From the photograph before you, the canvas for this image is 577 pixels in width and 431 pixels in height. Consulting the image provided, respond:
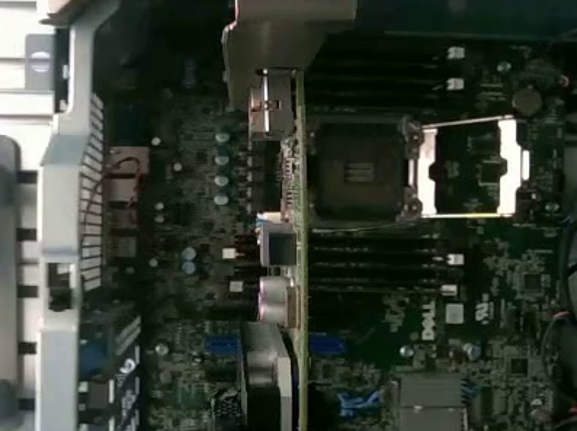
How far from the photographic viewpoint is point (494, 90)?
40.5cm

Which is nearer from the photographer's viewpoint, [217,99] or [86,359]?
[86,359]

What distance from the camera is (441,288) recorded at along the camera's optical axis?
38.1cm

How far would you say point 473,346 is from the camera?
15.46 inches

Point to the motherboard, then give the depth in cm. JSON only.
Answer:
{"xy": [202, 212], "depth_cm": 38.1}

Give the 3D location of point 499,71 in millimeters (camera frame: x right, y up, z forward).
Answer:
(143, 97, 406)

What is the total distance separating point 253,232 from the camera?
1.261 ft

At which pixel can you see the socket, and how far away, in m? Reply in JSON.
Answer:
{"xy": [362, 176], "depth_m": 0.391}

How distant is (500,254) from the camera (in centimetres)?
40.1

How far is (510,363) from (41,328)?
12.32 inches

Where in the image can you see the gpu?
(284, 254)

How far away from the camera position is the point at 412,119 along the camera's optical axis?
39.5 centimetres

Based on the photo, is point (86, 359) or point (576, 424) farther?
point (576, 424)

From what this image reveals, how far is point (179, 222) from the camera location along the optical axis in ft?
1.24

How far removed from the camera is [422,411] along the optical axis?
15.18 inches

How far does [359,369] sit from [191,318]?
11.9cm

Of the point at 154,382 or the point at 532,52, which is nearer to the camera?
the point at 154,382

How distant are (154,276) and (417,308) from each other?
0.587 feet

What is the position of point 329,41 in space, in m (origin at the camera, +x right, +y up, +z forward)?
(0.027, 0.116, 0.393)

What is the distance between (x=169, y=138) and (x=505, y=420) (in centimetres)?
29.9
